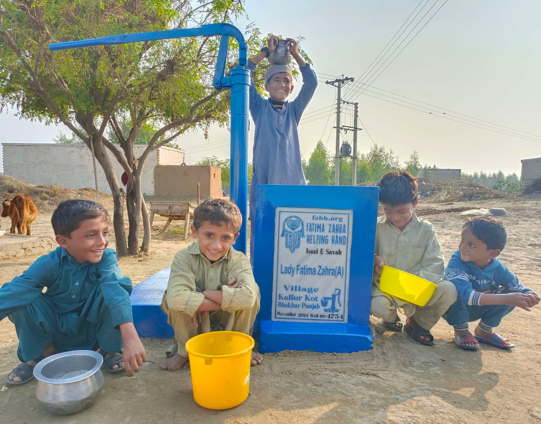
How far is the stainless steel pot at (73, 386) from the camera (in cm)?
173.7
